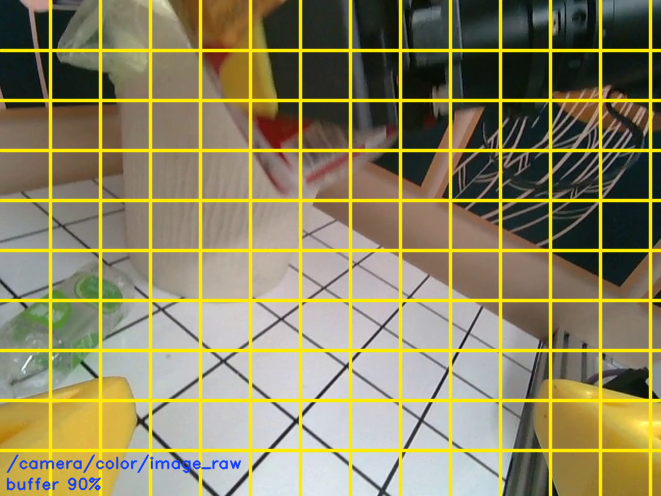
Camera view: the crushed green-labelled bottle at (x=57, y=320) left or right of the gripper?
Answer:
Left
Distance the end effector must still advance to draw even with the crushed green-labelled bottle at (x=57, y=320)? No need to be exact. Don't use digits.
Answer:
Two hundred thirteen millimetres
